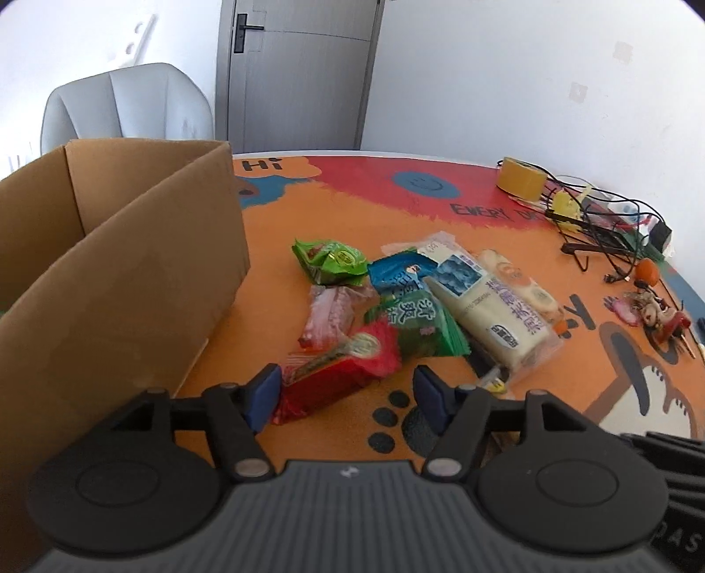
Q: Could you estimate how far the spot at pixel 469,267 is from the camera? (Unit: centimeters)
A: 21.4
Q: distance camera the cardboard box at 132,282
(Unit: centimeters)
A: 8.7
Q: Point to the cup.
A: Not in this picture
